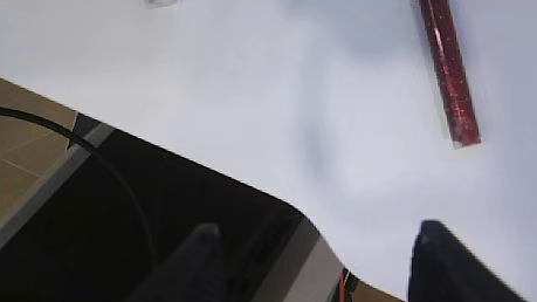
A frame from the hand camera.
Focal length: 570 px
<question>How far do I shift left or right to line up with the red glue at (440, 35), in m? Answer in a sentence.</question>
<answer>To be in line with the red glue at (440, 35), the fingertips should slide 0.066 m to the right.</answer>
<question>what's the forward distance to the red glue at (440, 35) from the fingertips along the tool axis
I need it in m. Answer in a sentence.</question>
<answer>The gripper's remaining advance to be level with the red glue at (440, 35) is 0.176 m.</answer>
